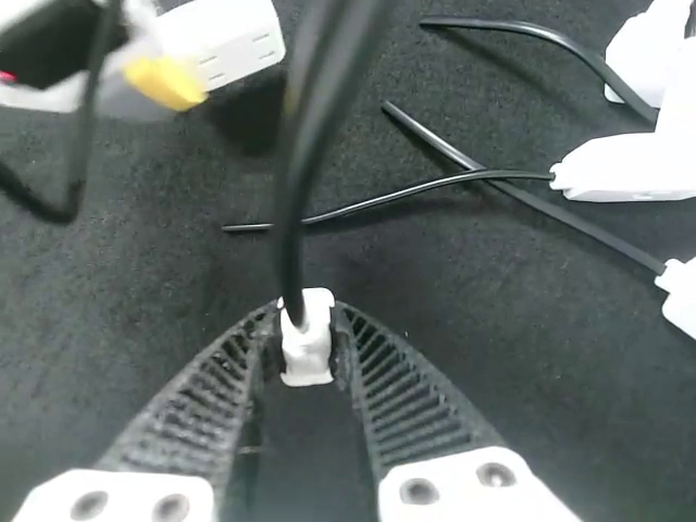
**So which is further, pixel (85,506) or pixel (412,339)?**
Pixel (412,339).

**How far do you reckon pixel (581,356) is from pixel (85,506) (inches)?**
6.6 inches.

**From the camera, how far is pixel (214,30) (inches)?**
7.3 inches.

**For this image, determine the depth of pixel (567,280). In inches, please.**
7.5 inches.

